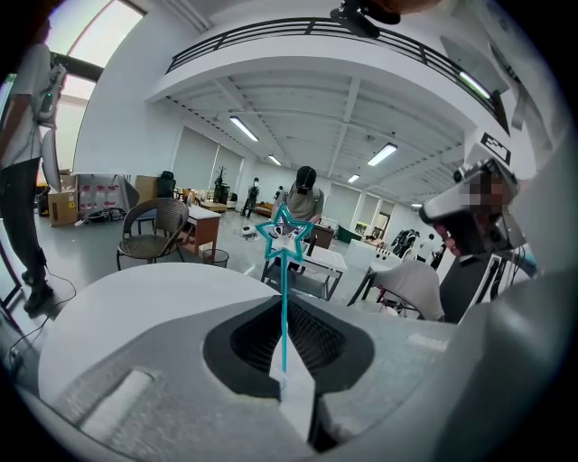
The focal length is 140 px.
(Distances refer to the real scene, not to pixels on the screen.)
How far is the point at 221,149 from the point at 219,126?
0.932m

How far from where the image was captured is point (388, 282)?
742mm

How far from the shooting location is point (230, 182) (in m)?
5.156

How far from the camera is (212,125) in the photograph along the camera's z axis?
11.150 feet

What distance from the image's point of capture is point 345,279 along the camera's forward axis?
2.617m

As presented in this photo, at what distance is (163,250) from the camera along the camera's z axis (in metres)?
0.674

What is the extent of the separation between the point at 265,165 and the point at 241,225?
8.078 feet

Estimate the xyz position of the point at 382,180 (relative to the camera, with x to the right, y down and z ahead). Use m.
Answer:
(3.278, -1.652, 3.863)

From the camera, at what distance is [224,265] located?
1.133 meters

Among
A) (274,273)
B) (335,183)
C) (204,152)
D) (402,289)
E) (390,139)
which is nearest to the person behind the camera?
(402,289)

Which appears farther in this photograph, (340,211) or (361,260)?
(340,211)

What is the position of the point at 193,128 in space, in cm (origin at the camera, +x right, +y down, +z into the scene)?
(-264.8, -291.4, 294.9)

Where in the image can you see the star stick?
[283,299]

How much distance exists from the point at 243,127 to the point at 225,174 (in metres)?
2.575

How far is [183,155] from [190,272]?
443.0 cm

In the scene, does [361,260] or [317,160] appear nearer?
[361,260]

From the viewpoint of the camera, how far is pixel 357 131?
2.180 meters

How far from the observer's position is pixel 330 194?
4767 mm
